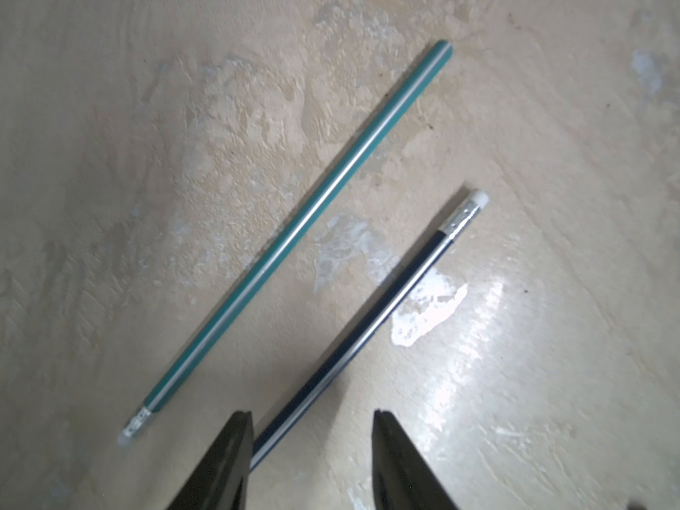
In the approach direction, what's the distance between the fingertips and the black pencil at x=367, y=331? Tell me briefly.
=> Roughly 2.2 cm.
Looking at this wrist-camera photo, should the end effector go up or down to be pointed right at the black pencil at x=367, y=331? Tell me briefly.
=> Up, as the camera sees it.
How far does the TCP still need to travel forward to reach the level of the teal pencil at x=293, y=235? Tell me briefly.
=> The teal pencil at x=293, y=235: 3.7 cm.
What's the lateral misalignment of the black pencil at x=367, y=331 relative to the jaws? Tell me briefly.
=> 1.8 cm to the right, roughly.
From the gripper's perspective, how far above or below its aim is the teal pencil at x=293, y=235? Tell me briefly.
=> Just 4.7 cm up.
